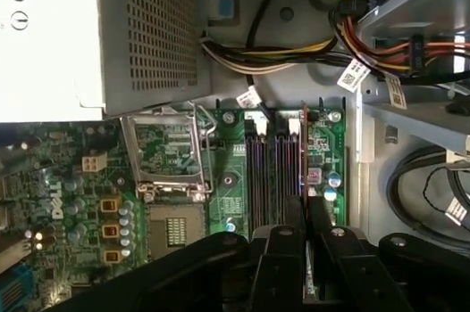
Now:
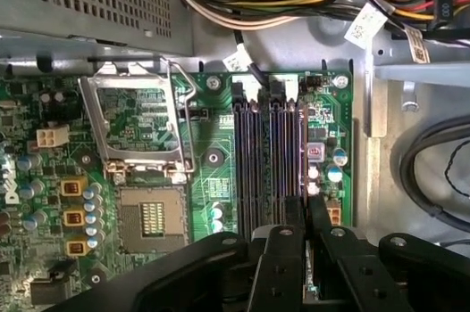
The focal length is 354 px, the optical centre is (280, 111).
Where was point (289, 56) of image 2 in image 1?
[292, 94]
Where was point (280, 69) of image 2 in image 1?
[284, 105]
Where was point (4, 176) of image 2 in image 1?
[52, 195]
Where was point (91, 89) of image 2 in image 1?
[130, 125]
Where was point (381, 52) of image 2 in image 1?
[368, 91]
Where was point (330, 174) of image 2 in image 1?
[326, 194]
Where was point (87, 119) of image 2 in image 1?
[122, 148]
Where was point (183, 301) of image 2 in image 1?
on the gripper
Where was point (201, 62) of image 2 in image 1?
[218, 100]
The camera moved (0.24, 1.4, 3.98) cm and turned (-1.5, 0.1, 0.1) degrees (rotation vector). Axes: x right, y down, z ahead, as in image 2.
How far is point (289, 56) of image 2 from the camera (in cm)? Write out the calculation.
Same point in image 1: (292, 94)
Lens distortion: small
Without the rotation = (292, 94) rotated by (1.5, -0.1, -0.1) degrees = (291, 85)
Shift in y = 85 - 56 = 29 px
Pixels from centre = 85 - 111 = -26 px
Depth = (focal length * move down - pixels from centre * move ahead) / shift = (354 * 1.4 - (-26) * 3.98) / 29 = (495.6 - (-103.48)) / 29 = 599.08 / 29 = 20.7 cm
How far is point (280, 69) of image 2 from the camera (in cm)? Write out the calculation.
Same point in image 1: (284, 105)
Lens distortion: small
Without the rotation = (284, 105) rotated by (1.5, -0.1, -0.1) degrees = (283, 96)
Shift in y = 96 - 69 = 27 px
Pixels from centre = 96 - 111 = -15 px
Depth = (focal length * move down - pixels from centre * move ahead) / shift = (354 * 1.4 - (-15) * 3.98) / 27 = (495.6 - (-59.7)) / 27 = 555.3 / 27 = 20.6 cm
